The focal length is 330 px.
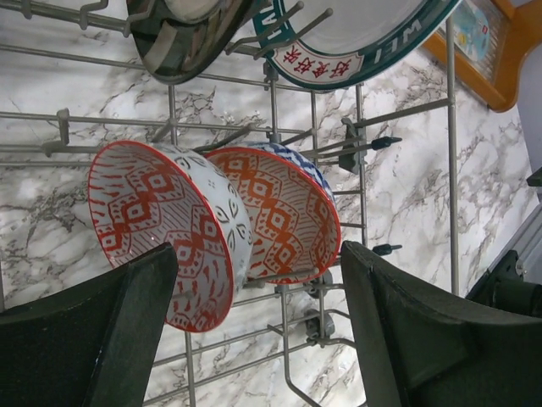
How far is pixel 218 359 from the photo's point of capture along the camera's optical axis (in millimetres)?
299

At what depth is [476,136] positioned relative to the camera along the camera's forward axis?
1.793 feet

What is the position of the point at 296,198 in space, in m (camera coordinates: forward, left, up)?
(0.263, -0.018, 0.007)

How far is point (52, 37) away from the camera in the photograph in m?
0.23

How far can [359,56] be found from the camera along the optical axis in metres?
0.21

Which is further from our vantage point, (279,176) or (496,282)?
(496,282)

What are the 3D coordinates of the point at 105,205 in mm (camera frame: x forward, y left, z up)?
(215, 110, 2)

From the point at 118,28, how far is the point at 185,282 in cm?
18.5

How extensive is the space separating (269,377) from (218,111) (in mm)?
262

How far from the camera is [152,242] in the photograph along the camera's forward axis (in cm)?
23.9

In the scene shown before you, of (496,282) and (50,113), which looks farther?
(496,282)

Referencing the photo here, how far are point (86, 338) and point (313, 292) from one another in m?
0.28

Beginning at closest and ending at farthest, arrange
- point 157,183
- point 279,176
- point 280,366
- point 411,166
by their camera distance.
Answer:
point 157,183
point 279,176
point 280,366
point 411,166

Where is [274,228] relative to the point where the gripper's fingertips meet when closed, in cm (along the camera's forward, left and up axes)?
(13.1, -0.8, 0.1)

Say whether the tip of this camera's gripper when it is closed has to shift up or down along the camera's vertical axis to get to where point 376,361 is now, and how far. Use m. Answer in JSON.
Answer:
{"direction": "down", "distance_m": 0.029}

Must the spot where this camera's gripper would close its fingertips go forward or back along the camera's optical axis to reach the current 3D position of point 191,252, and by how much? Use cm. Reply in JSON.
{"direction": "forward", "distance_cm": 8.0}

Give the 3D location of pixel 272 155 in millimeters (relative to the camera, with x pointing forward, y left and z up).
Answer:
(196, 1, 31)

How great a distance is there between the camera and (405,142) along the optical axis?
0.45 metres

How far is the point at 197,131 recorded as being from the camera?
29.0 cm

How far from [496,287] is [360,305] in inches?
22.02

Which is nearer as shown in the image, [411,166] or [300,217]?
[300,217]

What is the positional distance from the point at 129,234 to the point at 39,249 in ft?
0.21

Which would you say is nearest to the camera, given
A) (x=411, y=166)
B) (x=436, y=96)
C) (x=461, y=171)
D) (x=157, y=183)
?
(x=157, y=183)

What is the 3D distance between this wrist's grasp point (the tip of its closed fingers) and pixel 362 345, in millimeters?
58

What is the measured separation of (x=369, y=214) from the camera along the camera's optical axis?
16.00 inches

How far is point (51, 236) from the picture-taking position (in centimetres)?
23.2

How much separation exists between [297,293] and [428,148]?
0.29 meters
